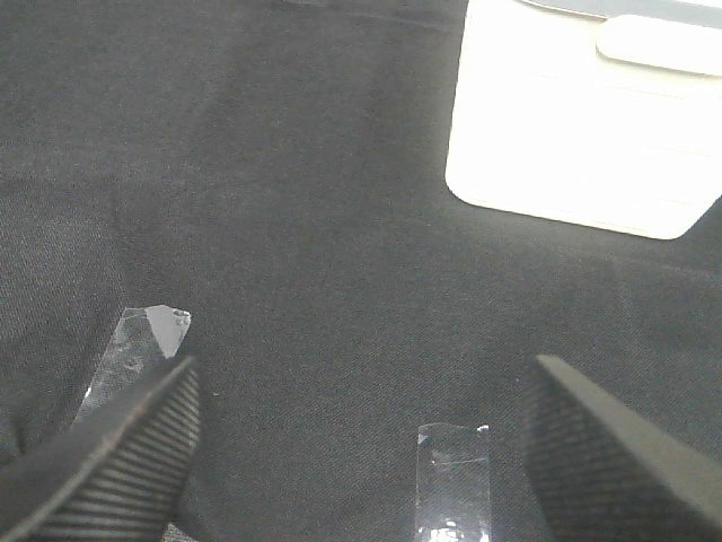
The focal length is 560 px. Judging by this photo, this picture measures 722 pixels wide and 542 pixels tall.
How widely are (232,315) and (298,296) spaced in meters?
0.049

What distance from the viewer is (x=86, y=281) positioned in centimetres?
41.4

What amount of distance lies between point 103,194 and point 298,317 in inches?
7.89

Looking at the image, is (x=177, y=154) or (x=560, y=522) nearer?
(x=560, y=522)

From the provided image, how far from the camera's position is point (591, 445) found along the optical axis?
0.093 meters

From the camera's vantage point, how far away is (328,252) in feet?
1.454

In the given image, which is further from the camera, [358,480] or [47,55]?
[47,55]

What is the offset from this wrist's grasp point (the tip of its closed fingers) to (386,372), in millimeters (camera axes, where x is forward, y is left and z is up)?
(263, -17, -51)

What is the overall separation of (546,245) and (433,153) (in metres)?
0.135

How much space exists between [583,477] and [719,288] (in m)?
0.419

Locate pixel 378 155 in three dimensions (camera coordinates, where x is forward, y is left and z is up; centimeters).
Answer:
(51.4, -1.6, 8.8)

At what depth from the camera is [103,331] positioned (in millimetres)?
390

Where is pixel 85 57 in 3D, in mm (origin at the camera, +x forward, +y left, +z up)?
(578, 280, 197)

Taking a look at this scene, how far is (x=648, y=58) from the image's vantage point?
333 mm

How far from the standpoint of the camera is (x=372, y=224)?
0.463 metres

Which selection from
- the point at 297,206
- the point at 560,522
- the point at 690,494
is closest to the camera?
the point at 690,494

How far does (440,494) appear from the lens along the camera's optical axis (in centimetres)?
33.7

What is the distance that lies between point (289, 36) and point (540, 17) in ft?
1.151

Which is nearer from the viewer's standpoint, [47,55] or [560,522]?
[560,522]

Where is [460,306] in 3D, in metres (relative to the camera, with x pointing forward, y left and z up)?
(0.418, -0.074, -0.041)

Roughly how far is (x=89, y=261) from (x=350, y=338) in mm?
204

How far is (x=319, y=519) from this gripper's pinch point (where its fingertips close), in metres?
0.240

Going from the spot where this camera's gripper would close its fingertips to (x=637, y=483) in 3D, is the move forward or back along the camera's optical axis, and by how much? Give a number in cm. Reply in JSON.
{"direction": "back", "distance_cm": 4.1}

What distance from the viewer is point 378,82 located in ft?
1.904

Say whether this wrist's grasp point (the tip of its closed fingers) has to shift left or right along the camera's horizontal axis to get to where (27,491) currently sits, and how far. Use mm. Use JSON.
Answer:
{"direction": "left", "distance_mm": 41}

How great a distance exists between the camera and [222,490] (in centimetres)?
33.3

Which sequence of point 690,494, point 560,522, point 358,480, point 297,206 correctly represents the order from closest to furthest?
1. point 690,494
2. point 560,522
3. point 358,480
4. point 297,206
